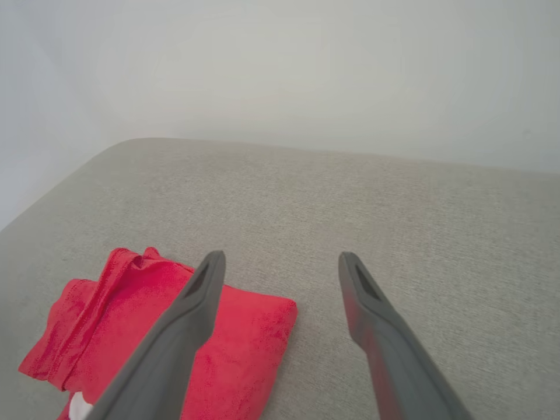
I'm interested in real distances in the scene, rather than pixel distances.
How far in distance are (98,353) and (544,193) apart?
484 millimetres

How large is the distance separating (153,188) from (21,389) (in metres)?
0.296

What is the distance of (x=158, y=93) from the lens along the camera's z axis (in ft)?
2.462

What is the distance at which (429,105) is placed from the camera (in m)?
0.519

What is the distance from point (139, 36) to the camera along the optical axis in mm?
649

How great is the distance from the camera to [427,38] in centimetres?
45.1

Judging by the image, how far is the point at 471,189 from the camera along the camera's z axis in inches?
13.30

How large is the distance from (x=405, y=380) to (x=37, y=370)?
333mm

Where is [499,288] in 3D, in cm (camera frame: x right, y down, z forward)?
(18.9, 6.8, 24.5)

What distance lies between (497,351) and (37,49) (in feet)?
3.821

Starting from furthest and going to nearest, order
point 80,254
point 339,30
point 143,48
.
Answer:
point 143,48 > point 339,30 > point 80,254

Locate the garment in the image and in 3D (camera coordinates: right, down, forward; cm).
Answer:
(249, 344), at (-2.5, 10.7, 22.7)

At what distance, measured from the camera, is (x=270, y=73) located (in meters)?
0.594

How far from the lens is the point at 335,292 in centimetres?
26.7

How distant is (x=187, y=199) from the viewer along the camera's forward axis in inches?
16.48

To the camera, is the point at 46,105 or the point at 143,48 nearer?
the point at 143,48

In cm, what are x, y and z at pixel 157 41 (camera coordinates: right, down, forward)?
(-28.0, -38.6, 64.2)
